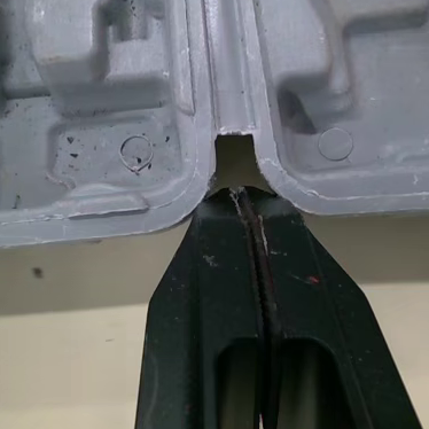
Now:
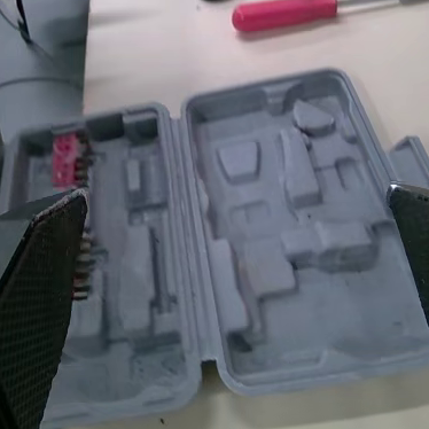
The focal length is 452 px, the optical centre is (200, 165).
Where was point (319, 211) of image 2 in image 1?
out of view
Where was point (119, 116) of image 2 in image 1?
out of view
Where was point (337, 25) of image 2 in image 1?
out of view
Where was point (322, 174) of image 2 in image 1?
out of view
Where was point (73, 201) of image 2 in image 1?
on the gripper
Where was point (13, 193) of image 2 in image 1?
out of view
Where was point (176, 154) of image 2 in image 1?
out of view
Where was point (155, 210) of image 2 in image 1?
out of view
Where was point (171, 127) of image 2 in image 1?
out of view
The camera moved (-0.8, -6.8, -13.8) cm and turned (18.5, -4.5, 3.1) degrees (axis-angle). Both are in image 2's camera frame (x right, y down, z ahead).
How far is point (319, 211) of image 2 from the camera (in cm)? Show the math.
In image 1: out of view, so can't triangulate
Estimated depth ≈ 27.1 cm
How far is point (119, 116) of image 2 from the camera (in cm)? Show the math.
In image 1: out of view, so can't triangulate
Estimated depth ≈ 32.6 cm
